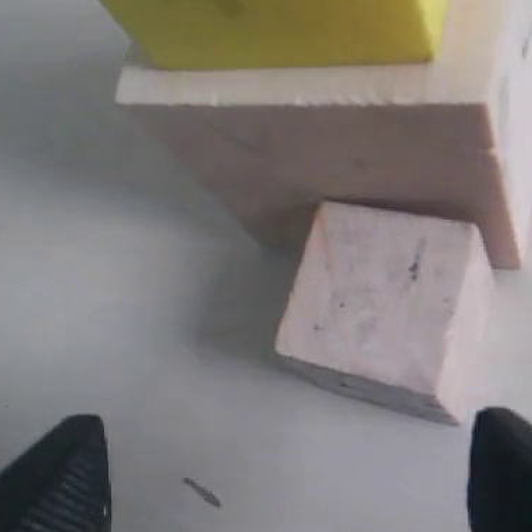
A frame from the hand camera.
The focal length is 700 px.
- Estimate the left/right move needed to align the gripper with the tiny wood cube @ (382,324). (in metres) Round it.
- right 0.02 metres
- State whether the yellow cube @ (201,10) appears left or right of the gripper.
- left
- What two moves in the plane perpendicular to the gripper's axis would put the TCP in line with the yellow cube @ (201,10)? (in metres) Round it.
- left 0.02 metres, then up 0.07 metres
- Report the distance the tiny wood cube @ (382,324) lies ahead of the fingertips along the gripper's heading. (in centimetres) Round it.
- about 4 centimetres
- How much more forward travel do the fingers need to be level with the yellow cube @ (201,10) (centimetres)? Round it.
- about 4 centimetres
